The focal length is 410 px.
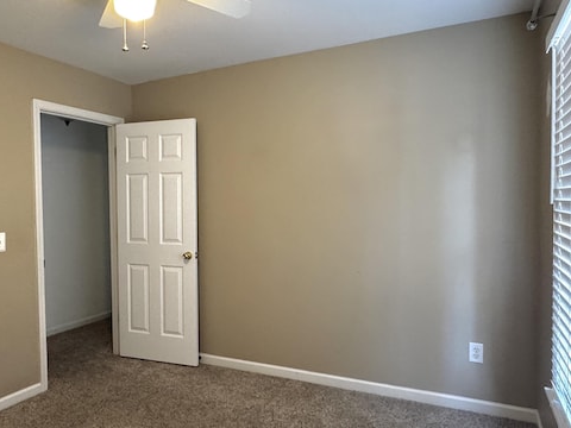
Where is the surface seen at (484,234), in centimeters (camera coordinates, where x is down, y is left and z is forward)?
(13, -120, 260)

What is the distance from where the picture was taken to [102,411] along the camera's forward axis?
255 cm

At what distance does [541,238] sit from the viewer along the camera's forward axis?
243 centimetres

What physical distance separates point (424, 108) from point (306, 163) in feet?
2.80

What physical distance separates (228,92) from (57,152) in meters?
2.17

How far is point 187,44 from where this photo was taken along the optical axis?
277 cm

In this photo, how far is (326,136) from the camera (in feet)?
9.70

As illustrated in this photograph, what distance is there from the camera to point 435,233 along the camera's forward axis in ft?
8.88

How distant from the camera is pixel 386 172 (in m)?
2.81

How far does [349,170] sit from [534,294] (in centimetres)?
132

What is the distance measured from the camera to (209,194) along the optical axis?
3.34m

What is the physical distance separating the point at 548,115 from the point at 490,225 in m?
0.69

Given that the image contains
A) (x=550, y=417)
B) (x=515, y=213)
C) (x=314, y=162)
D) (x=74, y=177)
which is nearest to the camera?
(x=550, y=417)

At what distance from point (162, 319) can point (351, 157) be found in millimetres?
2009

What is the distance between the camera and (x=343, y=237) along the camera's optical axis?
2934mm

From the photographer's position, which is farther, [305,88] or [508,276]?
[305,88]

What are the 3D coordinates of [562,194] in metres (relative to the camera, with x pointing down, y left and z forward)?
(-0.08, -1.17, 1.85)

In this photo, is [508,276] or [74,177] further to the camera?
[74,177]

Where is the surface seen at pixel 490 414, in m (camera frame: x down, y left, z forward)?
(1.22, -1.24, 2.60)

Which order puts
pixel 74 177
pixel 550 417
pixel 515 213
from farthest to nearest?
pixel 74 177
pixel 515 213
pixel 550 417

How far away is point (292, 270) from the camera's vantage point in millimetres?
3090

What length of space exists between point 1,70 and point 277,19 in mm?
1840

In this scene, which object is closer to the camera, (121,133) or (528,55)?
(528,55)
